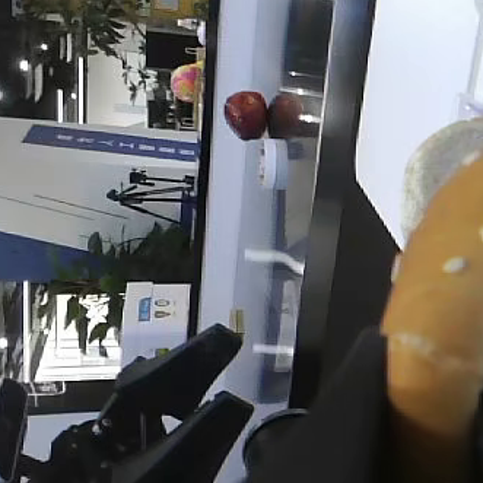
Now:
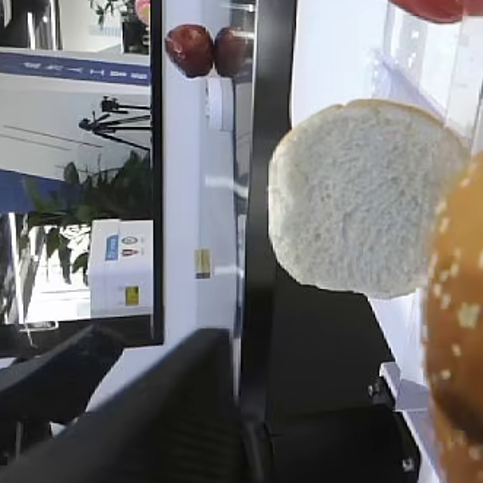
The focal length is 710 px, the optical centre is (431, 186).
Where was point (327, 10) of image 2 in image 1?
[403, 68]
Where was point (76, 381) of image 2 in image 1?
[197, 376]
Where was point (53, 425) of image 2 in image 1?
[166, 418]
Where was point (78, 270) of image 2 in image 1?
[94, 340]
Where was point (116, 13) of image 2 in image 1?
[147, 90]
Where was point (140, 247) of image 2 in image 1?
[172, 309]
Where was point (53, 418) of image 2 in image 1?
[169, 410]
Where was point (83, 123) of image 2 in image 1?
[111, 193]
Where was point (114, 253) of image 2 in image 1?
[147, 314]
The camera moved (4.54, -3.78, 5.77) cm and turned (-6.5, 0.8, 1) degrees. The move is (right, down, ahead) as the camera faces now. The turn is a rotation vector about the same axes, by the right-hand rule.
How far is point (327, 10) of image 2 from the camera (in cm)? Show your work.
In image 1: (403, 68)
Lens distortion: small
Corrected for the turn = (403, 68) rotated by (6.5, -0.8, -1) degrees = (389, -16)
Parallax in x = 389 - 327 = 62 px
Pixels from centre = 389 - 431 = -42 px
Depth = (focal length * move right - pixels from centre * move ahead) / parallax = (710 * 4.54 - (-42) * 5.77) / 62 = (3223.4 - (-242.34)) / 62 = 3465.74 / 62 = 55.9 cm
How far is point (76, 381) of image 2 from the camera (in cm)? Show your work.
In image 1: (197, 376)
Lens distortion: small
Corrected for the turn = (197, 376) rotated by (6.5, -0.8, -1) degrees = (194, 297)
Parallax in x = 194 - 76 = 118 px
Pixels from centre = 194 - 431 = -237 px
Depth = (focal length * move right - pixels from centre * move ahead) / parallax = (710 * 4.54 - (-237) * 5.77) / 118 = (3223.4 - (-1367.49)) / 118 = 4590.89 / 118 = 38.9 cm
